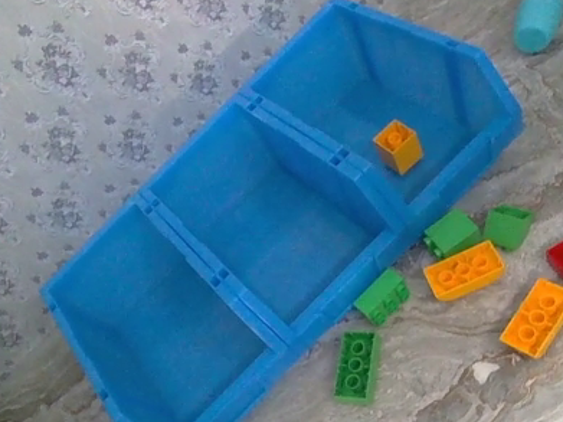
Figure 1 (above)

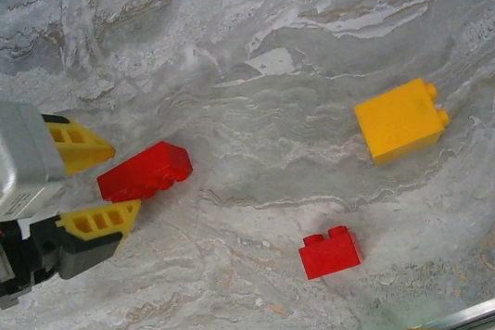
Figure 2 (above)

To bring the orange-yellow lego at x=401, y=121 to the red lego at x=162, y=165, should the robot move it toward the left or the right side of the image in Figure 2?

left

